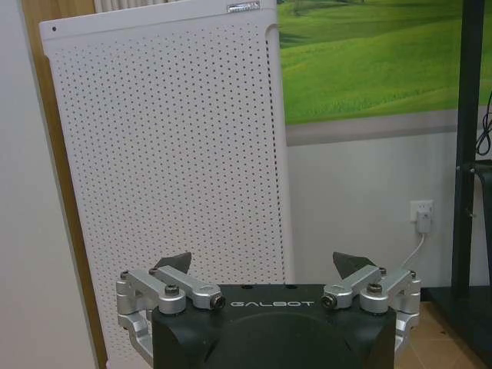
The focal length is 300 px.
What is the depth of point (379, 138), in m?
1.151
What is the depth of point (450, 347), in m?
1.009
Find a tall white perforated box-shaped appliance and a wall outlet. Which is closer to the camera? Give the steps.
Tall white perforated box-shaped appliance: at (167, 88), depth: about 68.8 cm
Wall outlet: at (424, 205), depth: about 117.5 cm
Depths: 68.8 < 117.5
Closer: tall white perforated box-shaped appliance
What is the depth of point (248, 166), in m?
0.703
